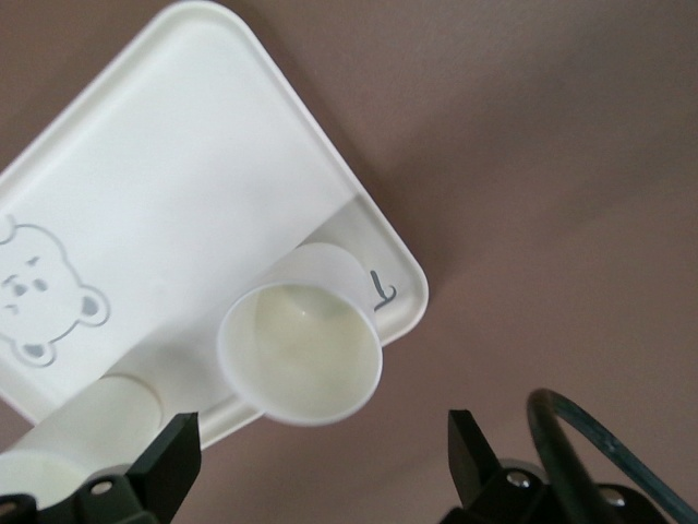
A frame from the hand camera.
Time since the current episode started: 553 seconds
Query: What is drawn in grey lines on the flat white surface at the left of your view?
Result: a cartoon bear
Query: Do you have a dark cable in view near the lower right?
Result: yes, there is
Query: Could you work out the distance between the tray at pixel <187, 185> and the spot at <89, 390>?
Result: 160 mm
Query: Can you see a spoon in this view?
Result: no
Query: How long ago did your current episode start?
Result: 553 seconds
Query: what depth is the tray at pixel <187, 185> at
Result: 247 mm
